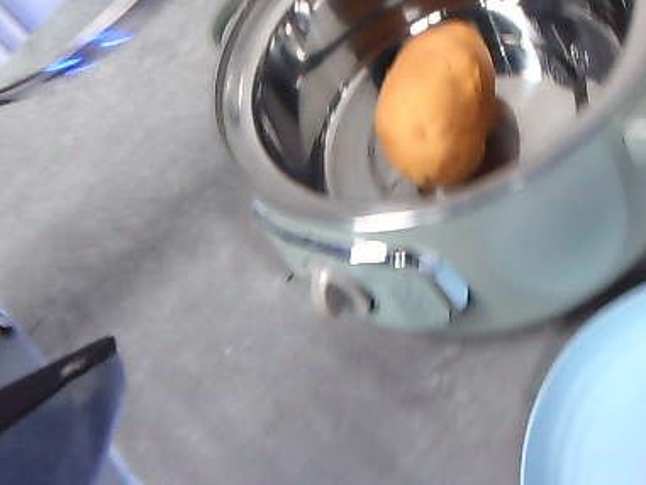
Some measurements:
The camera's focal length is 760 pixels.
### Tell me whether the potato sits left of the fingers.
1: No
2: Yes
1

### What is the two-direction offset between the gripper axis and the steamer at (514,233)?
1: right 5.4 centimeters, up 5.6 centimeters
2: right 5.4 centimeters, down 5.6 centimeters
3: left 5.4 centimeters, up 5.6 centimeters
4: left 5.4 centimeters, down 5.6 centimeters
2

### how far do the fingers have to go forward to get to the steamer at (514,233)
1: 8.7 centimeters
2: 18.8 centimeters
2

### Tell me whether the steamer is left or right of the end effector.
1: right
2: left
1

